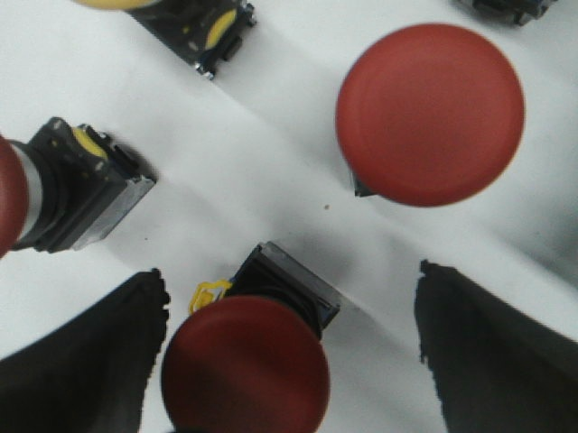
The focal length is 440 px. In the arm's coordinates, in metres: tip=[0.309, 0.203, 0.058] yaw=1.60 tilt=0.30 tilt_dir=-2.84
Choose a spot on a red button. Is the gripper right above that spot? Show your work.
Red button: at (247, 365)
Where the gripper would land: (288, 324)
Gap right in the picture: about -0.008 m
Gap up in the picture: about -0.004 m
Picture right, in the arm's axes = (cos(yaw), sin(yaw)) = (cos(1.60), sin(1.60)) = (-0.029, 1.000)
Picture up, in the arm's axes = (-sin(yaw), cos(yaw)) = (-1.000, -0.029)
Move = gap right * picture right + gap up * picture up = -0.008 * (-0.029, 1.000) + (-0.004) * (-1.000, -0.029) = (0.004, -0.008) m
Goal = tip + move = (0.309, 0.203) + (0.004, -0.008) = (0.313, 0.195) m
Length of the move = sqrt(0.004^2 + (-0.008)^2) = 0.009 m
Lined up (within 0.02 m)? 0.009 < 0.02, so yes
